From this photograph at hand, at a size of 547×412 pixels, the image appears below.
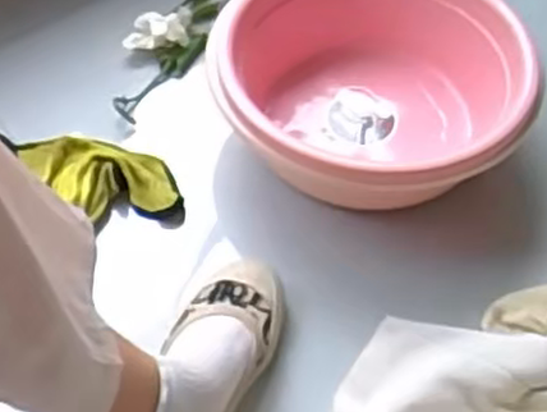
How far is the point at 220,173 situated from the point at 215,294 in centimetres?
24.4

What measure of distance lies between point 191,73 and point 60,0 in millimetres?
256

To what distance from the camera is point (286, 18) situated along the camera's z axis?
3.167ft

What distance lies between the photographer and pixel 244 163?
39.60 inches

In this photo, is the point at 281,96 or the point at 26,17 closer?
the point at 281,96

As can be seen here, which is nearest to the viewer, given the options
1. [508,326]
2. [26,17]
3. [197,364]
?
[197,364]

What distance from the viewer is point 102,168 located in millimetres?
877

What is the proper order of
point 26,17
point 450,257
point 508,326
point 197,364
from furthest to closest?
1. point 26,17
2. point 450,257
3. point 508,326
4. point 197,364

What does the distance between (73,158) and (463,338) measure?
43.6 cm

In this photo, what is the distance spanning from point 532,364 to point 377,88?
367 millimetres

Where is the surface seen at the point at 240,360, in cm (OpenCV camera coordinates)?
(-2.7, 12.6, 72.0)

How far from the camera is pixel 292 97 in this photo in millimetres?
1001

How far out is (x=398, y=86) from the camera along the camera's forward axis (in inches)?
38.92

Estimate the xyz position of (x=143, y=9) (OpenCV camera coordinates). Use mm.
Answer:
(-156, -236, 1034)

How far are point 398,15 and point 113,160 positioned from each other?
350 mm

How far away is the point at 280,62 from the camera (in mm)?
982

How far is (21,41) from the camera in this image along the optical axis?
1062 millimetres

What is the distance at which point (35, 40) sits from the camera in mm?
1058

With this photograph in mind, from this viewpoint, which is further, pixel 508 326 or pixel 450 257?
pixel 450 257

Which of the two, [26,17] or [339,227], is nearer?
[339,227]

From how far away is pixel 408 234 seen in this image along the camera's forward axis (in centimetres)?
98.9

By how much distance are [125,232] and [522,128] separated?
16.95 inches

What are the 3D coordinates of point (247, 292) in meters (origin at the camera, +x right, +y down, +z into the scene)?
(-0.024, 0.077, 0.784)
